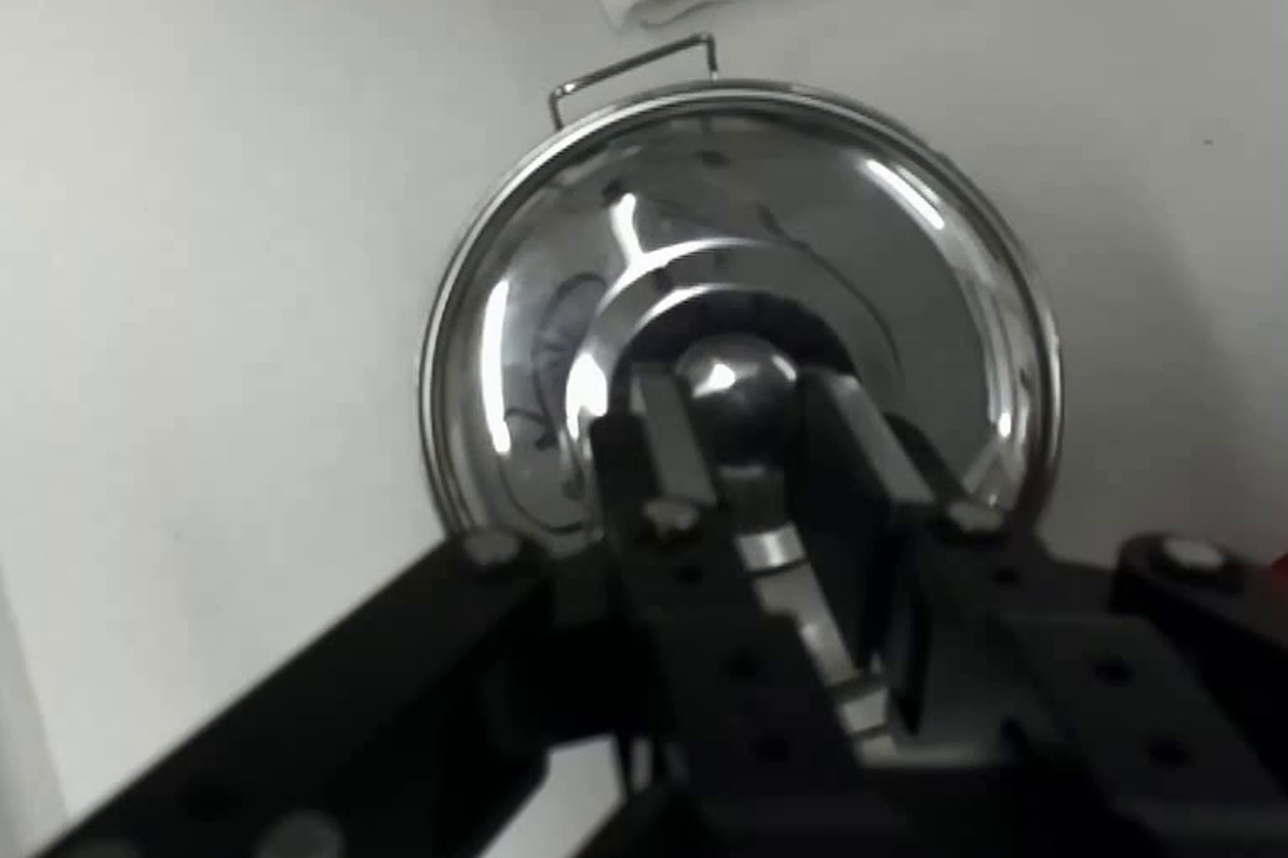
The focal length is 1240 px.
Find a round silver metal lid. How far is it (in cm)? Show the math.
Position in the image: (735, 209)
Endpoints: (429, 328), (1037, 287)
Apparent size = sqrt((1037 - 429)^2 + (328 - 287)^2) = 609 px
True size ≈ 9.8 cm
Distance = focal length * true size / apparent size = 1240 * 9.8 / 609 = 20.0 cm
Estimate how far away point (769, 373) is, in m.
0.19
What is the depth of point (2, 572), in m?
0.27
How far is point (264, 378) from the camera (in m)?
0.27
